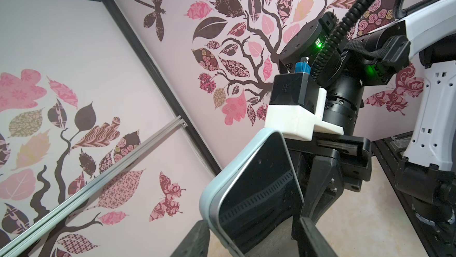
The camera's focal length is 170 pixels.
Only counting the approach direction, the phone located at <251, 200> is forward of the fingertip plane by 0.8 inches.
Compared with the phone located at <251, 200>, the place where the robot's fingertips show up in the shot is lower.
